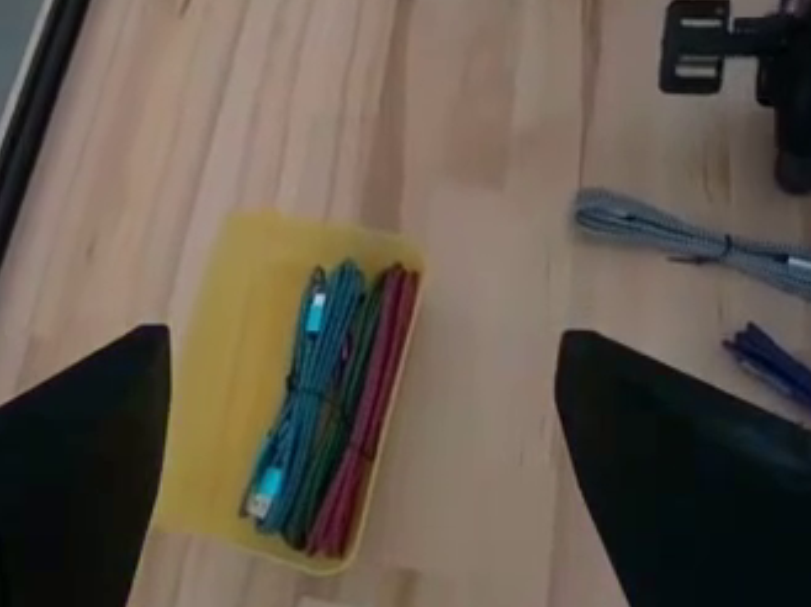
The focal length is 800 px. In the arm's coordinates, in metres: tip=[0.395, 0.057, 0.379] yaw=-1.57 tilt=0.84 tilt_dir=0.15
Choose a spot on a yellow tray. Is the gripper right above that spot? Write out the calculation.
Yellow tray: pixel (250, 265)
Spot straight below the gripper: (441, 579)
Offset right in the picture ≈ -0.113 m
Offset up in the picture ≈ 0.195 m
Picture right, in the arm's axes = (cos(yaw), sin(yaw)) = (cos(-1.57), sin(-1.57)) = (0.001, -1.000)
Picture up, in the arm's axes = (-sin(yaw), cos(yaw)) = (1.000, 0.001)
Move = offset right × picture right + offset up × picture up = -0.113 × (0.001, -1.000) + 0.195 × (1.000, 0.001) = (0.195, 0.113) m
New position = tip + move = (0.395, 0.057) + (0.195, 0.113) = (0.590, 0.170) m
Length of the move = √(0.195² + 0.113²) = 0.225 m
Lined up (within 0.02 m)? 0.225 ≥ 0.02, so no
